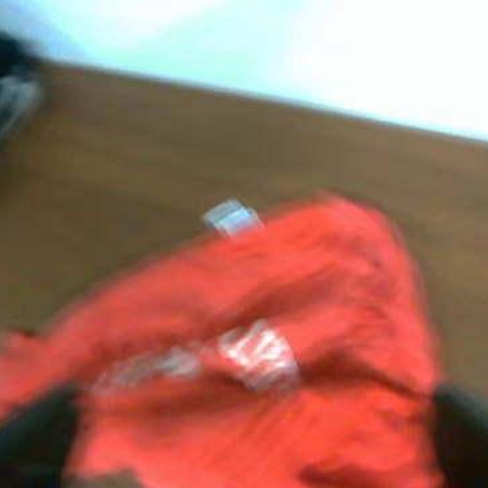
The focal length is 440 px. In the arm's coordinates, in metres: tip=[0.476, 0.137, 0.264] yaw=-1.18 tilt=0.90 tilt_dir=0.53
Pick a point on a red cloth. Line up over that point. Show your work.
Red cloth: at (247, 353)
Going straight down, the gripper lands at: (313, 443)
Offset right in the image ≈ -0.047 m
Offset up in the image ≈ 0.064 m
Image right, in the arm's axes = (cos(yaw), sin(yaw)) = (cos(-1.18), sin(-1.18)) = (0.381, -0.925)
Image up, in the arm's axes = (-sin(yaw), cos(yaw)) = (0.925, 0.381)
Move = offset right × image right + offset up × image up = -0.047 × (0.381, -0.925) + 0.064 × (0.925, 0.381) = (0.041, 0.068) m
New position = tip + move = (0.476, 0.137) + (0.041, 0.068) = (0.517, 0.205) m
Distance to move = √(0.041² + 0.068²) = 0.079 m
Lined up to begin with (within 0.02 m)? 0.079 ≥ 0.02, so no
